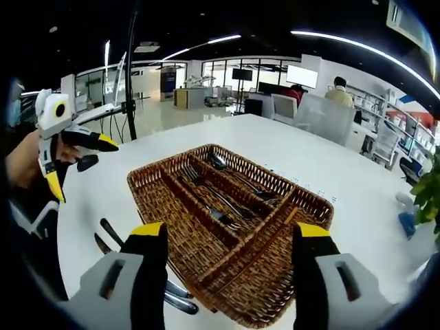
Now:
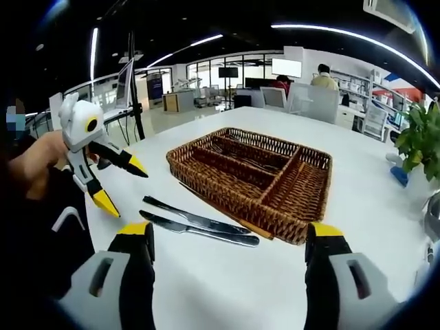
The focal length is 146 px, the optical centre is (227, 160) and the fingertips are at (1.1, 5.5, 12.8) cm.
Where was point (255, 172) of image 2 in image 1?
[216, 226]
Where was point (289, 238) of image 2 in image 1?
[238, 316]
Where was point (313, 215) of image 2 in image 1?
[281, 292]
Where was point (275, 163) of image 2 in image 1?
[254, 209]
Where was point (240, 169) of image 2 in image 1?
[202, 214]
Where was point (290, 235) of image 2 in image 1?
[241, 312]
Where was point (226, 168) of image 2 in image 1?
[189, 206]
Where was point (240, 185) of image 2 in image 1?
[199, 233]
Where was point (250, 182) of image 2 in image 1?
[213, 232]
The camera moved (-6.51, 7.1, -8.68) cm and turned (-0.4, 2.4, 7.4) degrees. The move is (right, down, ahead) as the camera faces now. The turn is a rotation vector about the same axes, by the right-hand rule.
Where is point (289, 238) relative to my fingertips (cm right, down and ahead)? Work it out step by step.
Match in image 1: (238, 316)
Lens distortion: too large to triangulate
Depth by eye ≈ 17.9 cm
Right of the camera ≈ 9.0 cm
Down from the camera ≈ 11.7 cm
Offset = (right, down, depth) − fingertips = (9.0, 11.7, 17.9) − (1.1, 5.5, 12.8) = (7.9, 6.2, 5.1) cm
Between the fingers? no
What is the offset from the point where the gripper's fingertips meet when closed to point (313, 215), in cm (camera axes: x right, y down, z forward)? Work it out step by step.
Match in image 1: (281, 292)
Lens distortion: too large to triangulate
Depth by eye ≈ 21.1 cm
Right of the camera ≈ 15.1 cm
Down from the camera ≈ 9.8 cm
Offset = (right, down, depth) − fingertips = (15.1, 9.8, 21.1) − (1.1, 5.5, 12.8) = (14.0, 4.3, 8.3) cm
Between the fingers? no
